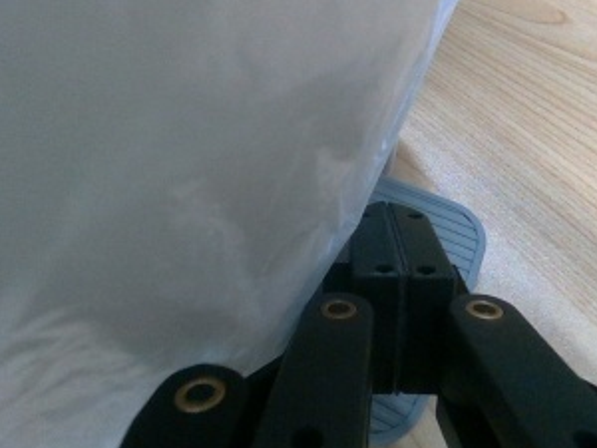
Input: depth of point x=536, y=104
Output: It's 14.4 cm away.
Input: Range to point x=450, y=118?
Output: Roughly 14.8 cm.
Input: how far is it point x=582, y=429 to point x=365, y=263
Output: Straight line: 4.4 cm.
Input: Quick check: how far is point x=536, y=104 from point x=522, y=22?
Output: Somewhere around 4.8 cm.
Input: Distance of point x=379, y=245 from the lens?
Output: The camera is 8.7 cm from point x=379, y=245.
